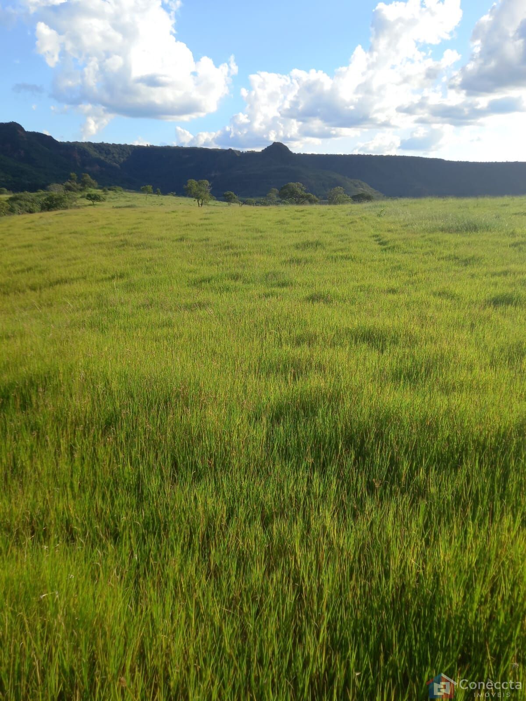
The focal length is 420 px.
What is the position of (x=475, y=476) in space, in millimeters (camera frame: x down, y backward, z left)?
(752, -2533, -1270)

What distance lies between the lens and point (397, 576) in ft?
5.73

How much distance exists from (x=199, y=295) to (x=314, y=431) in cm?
613

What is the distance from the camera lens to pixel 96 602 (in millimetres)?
1610

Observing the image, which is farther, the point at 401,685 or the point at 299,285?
the point at 299,285

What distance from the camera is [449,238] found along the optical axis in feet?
47.8

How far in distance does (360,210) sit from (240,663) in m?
30.5

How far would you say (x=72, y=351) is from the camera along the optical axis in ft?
16.0

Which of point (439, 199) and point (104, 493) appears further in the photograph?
point (439, 199)

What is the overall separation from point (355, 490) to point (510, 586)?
100 cm

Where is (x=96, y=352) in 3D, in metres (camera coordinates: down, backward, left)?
(0.02, -4.79, 1.88)

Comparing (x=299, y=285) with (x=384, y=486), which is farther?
(x=299, y=285)

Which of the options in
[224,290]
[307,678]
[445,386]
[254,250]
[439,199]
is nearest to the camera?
[307,678]

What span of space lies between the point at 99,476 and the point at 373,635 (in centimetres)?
178

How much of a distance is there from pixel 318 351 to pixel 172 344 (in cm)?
184

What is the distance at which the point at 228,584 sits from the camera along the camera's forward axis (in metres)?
1.78

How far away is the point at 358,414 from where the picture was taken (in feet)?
10.8

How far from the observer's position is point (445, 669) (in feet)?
4.47

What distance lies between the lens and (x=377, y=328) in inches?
227

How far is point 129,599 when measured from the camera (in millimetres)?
1662

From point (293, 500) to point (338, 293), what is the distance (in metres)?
6.16

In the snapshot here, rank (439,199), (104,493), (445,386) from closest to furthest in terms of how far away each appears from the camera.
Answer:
(104,493) < (445,386) < (439,199)

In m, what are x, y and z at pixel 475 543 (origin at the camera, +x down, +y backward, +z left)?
(0.86, -1.91, -0.95)
